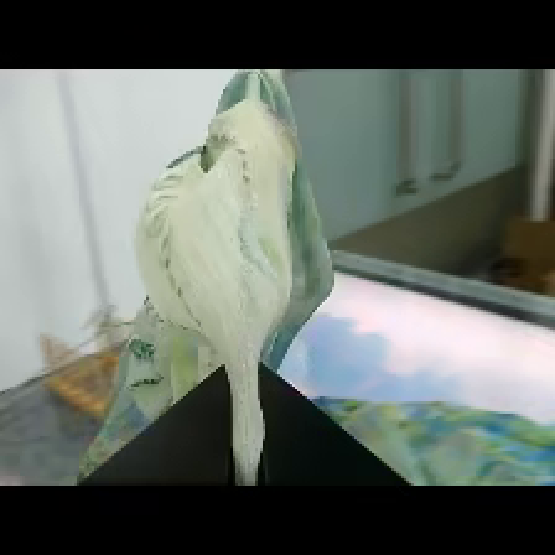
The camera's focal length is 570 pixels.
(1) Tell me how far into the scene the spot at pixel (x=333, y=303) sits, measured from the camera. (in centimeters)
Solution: I'd estimate 114.6 cm.
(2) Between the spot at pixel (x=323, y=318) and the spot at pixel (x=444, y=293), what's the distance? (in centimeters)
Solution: Estimated: 23.2 cm.
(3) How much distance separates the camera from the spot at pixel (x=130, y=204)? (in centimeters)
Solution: Its depth is about 106.9 cm.
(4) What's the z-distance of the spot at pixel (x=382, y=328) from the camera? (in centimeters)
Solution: Roughly 100.5 cm from the viewpoint.
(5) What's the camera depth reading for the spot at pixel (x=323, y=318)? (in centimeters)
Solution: About 109.1 cm from the camera.
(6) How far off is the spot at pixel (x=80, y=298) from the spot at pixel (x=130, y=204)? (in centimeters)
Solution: Looks like 20.5 cm.
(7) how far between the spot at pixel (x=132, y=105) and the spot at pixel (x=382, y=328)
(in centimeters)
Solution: Straight line: 59.3 cm.
